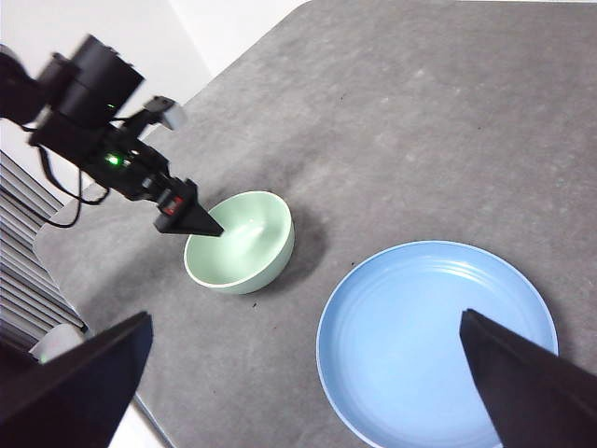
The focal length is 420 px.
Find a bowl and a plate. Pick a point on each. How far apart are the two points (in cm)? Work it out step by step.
Bowl: at (239, 261), depth ~ 53.1 cm
Plate: at (396, 380), depth ~ 37.0 cm
Difference across the image ~ 18.7 cm
Depth difference = 53.1 - 37.0 = 16.1 cm
Distance = sqrt(difference across the image**2 + depth difference**2) = sqrt(18.7**2 + 16.1**2) = 24.7 cm
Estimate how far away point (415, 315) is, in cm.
40.1
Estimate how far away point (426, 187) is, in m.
0.503
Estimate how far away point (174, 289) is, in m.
0.541
